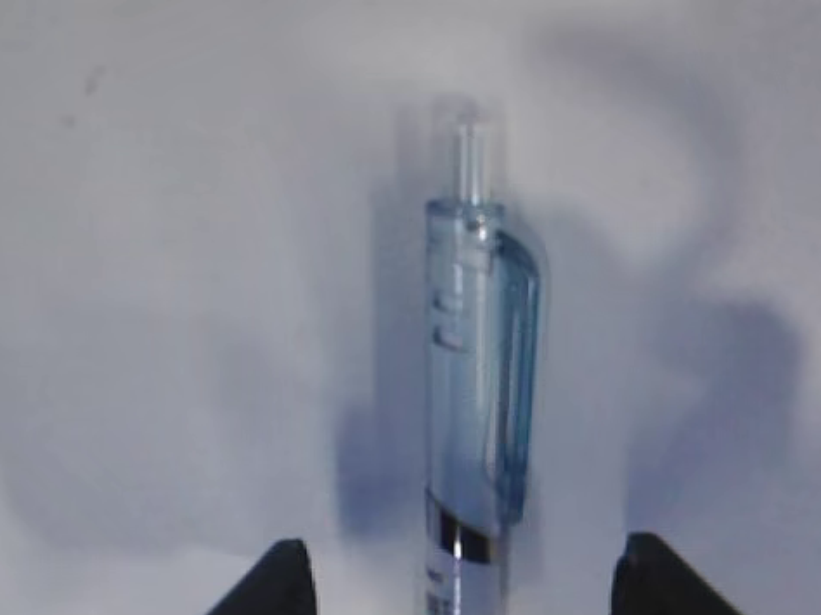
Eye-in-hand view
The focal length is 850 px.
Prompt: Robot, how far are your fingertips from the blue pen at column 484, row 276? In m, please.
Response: roughly 0.04 m

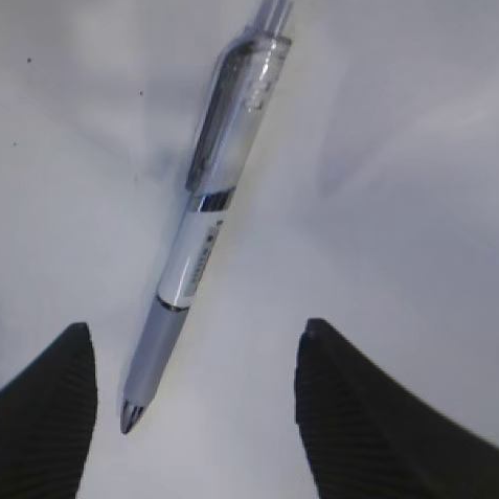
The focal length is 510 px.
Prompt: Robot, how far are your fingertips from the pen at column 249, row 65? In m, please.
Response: roughly 0.07 m

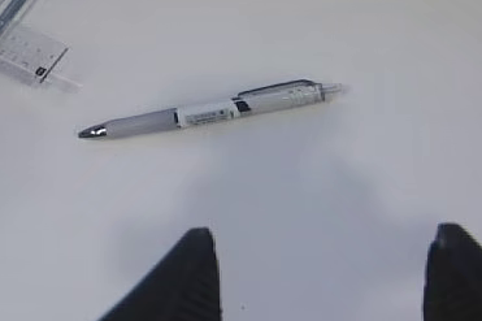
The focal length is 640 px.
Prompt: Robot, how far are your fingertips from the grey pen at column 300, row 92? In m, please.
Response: roughly 0.24 m

